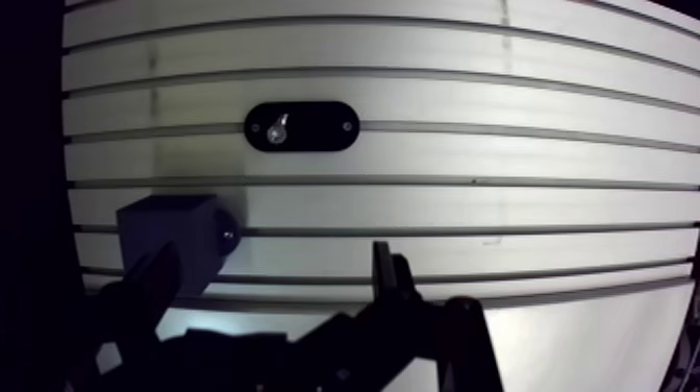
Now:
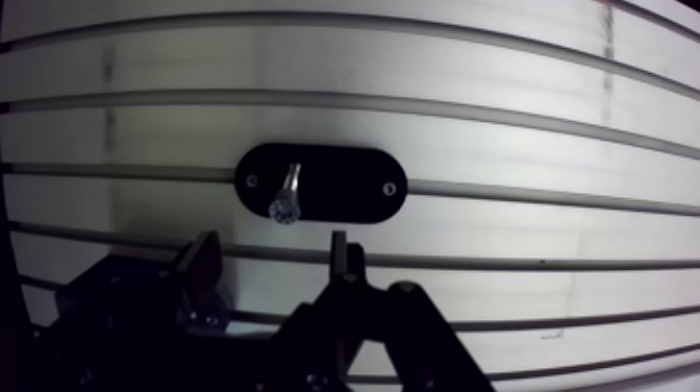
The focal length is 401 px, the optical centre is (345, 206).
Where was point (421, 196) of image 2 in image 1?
[371, 131]
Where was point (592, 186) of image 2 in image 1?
[504, 119]
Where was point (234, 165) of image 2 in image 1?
[243, 119]
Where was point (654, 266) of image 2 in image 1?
[579, 185]
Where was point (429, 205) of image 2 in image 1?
[378, 138]
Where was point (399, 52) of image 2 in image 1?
[350, 37]
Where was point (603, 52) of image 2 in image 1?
[500, 22]
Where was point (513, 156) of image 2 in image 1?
[436, 100]
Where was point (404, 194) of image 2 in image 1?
[358, 129]
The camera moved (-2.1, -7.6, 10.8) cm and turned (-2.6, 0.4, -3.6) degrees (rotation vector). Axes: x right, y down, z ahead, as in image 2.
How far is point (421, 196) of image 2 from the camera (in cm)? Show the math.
Same point in image 1: (371, 131)
Lens distortion: small
Without the rotation = (371, 131) rotated by (2.6, -0.4, 3.6) degrees = (374, 114)
Shift in y = 114 - 196 = -82 px
Pixels from centre = 114 - 206 = -92 px
Depth = (focal length * move down - pixels from centre * move ahead) / shift = (401 * (-7.6) - (-92) * 10.8) / (-82) = (-3047.6 - (-993.6)) / (-82) = -2054 / (-82) = 25.0 cm
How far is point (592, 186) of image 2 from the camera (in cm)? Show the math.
Same point in image 1: (504, 119)
Lens distortion: too large to triangulate
Estimated depth: about 24.8 cm
